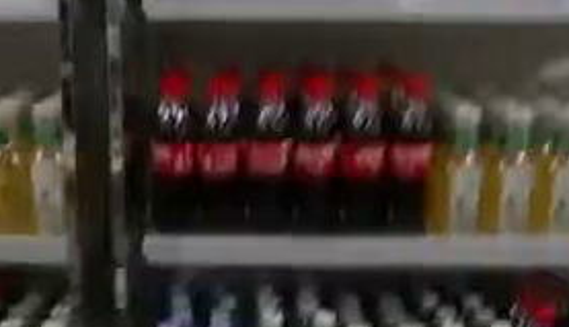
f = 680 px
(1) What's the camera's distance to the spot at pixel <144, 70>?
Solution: About 100 centimeters.
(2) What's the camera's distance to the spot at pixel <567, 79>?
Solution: About 139 centimeters.
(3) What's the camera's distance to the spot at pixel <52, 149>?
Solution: About 102 centimeters.
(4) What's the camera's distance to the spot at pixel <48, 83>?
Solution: About 126 centimeters.
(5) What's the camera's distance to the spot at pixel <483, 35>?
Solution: About 135 centimeters.
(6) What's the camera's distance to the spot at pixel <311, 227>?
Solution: About 106 centimeters.
